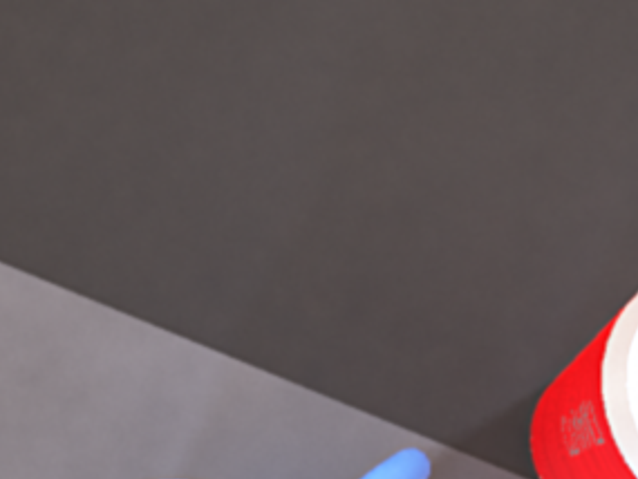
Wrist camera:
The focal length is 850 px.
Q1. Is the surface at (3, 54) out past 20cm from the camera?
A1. yes

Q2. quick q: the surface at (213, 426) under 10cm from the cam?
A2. no

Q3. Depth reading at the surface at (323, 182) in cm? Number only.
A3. 33.0

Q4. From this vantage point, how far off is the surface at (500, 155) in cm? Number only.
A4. 32.5

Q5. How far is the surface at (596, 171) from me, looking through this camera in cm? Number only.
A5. 31.9

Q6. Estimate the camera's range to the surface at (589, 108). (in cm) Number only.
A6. 32.7

